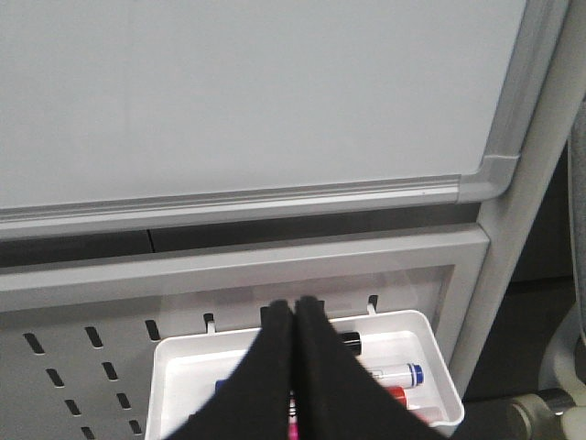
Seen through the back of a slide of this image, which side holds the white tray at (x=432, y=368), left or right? Left
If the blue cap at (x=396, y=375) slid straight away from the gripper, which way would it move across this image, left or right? Right
